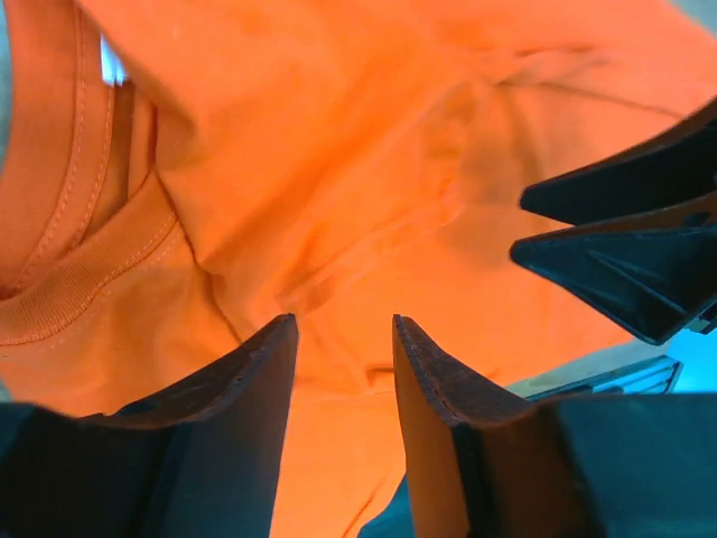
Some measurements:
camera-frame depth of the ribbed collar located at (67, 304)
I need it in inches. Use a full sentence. The ribbed collar located at (67, 304) is at a depth of 6.1in.
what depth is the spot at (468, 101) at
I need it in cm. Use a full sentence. Measured from the camera, the spot at (468, 101) is 24.1cm away.
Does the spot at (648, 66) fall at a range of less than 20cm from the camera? No
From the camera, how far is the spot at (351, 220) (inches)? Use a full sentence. The spot at (351, 220) appears at a camera distance of 8.8in.
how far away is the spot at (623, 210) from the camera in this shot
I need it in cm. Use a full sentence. From the lens, the spot at (623, 210) is about 24.0cm away.
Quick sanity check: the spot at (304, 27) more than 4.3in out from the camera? Yes
